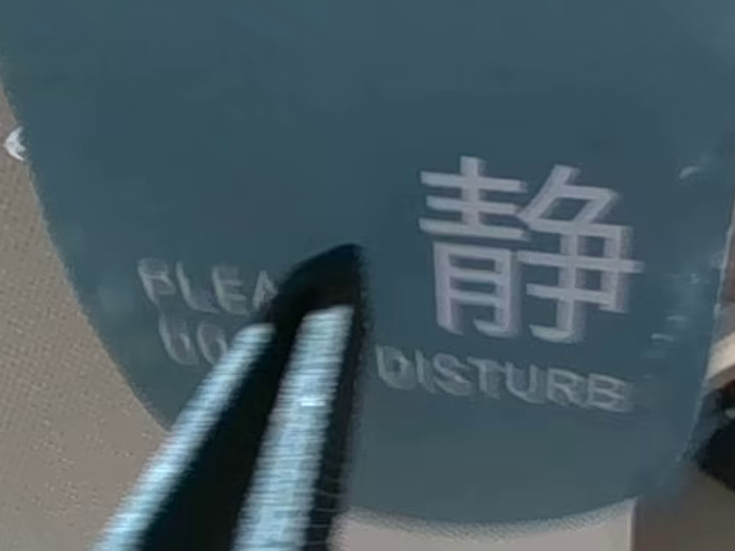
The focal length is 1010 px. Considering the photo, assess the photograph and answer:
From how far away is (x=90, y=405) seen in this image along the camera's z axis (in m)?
0.21

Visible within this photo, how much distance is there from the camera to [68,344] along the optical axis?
0.666 ft

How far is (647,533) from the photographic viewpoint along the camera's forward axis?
1050 millimetres

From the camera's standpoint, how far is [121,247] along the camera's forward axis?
151 millimetres

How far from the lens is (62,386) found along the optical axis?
0.21 m

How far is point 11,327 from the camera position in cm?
19.7

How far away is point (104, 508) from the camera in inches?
8.90

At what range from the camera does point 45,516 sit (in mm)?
222
